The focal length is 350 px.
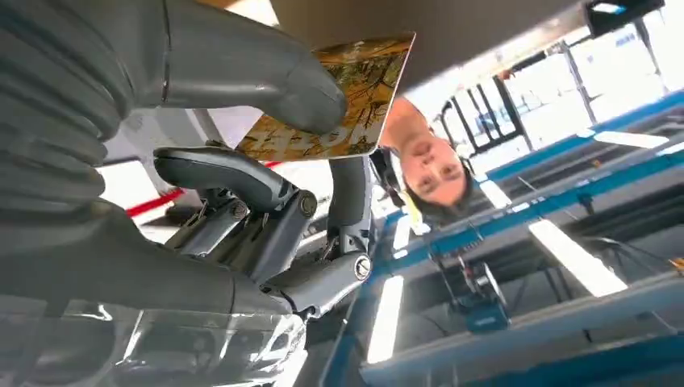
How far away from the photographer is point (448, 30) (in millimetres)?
304

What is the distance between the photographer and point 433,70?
30.8 centimetres

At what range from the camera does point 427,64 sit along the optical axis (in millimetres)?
309

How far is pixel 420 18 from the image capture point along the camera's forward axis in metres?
0.307

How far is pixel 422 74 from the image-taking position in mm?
310

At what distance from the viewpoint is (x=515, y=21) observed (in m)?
0.293

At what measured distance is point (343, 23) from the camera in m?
0.316

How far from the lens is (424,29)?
0.307 metres

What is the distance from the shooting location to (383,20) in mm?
311
